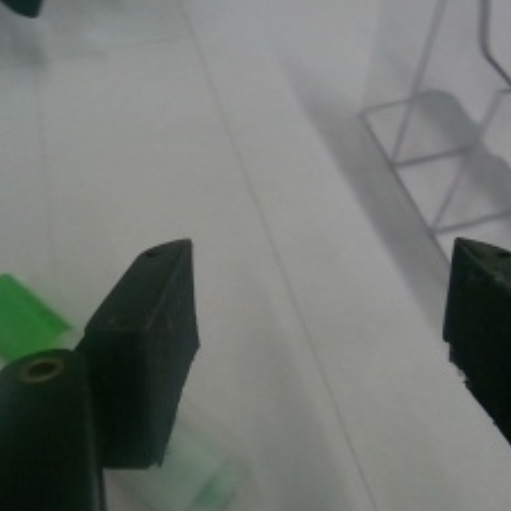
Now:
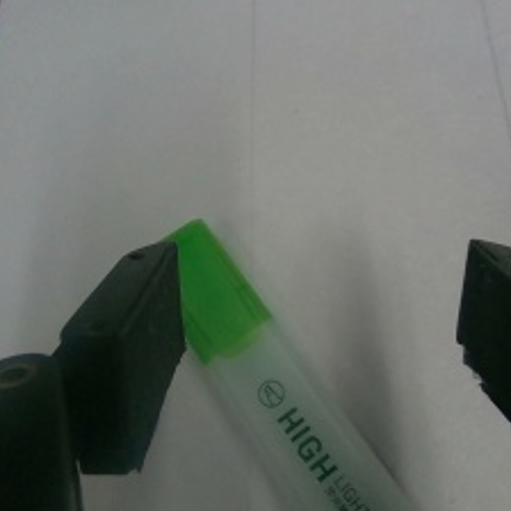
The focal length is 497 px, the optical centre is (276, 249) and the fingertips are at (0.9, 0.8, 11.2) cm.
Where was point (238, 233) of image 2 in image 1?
[43, 278]
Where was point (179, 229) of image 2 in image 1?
out of view
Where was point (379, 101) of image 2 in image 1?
[145, 164]
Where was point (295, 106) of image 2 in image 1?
[81, 180]
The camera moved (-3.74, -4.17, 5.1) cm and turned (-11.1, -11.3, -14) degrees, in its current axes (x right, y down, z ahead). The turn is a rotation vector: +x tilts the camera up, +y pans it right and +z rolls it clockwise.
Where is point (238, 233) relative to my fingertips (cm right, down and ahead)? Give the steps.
In image 1: (43, 278)
Lens distortion: small
Corrected for the turn = (43, 278) rotated by (11.1, 11.3, 14) degrees = (162, 140)
Parallax in y = 140 - 233 = -93 px
Pixels from centre = 140 - 249 = -109 px
Depth = (focal length · move down - pixels from centre · move ahead) / parallax = (497 · (-4.17) - (-109) · 5.1) / (-93) = (-2072.49 - (-555.9)) / (-93) = -1516.59 / (-93) = 16.3 cm
Right of the camera = (x - centre x) · depth / focal length = (238 - 276) · 16.3 / 497 = -1.2 cm
Down from the camera = (y - centre y) · depth / focal length = (233 - 249) · 16.3 / 497 = -0.5 cm
From the fingertips = (right, down, depth) - fingertips = (-1.2, -0.5, 16.3) - (0.9, 0.8, 11.2) = (-2.1, -1.3, 5.1) cm
Between the fingers? no
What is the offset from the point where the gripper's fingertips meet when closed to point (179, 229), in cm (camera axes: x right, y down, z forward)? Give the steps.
In image 1: out of view, so can't triangulate
Depth ≈ 15.1 cm
Right of the camera = (x - centre x) · depth / focal length = (179 - 276) · 15.1 / 497 = -2.9 cm
Down from the camera = (y - centre y) · depth / focal length = (229 - 249) · 15.1 / 497 = -0.6 cm
From the fingertips = (right, down, depth) - fingertips = (-2.9, -0.6, 15.1) - (0.9, 0.8, 11.2) = (-3.8, -1.4, 3.9) cm
Between the fingers? no
